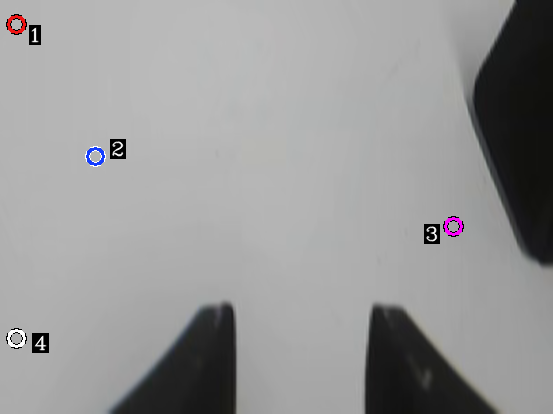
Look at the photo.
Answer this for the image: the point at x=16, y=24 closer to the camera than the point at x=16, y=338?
No
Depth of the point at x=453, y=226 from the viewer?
About 15.1 inches
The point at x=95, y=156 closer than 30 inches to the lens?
Yes
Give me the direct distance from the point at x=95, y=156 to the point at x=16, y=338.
About 4.8 inches
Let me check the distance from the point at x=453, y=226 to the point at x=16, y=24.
About 13.6 inches
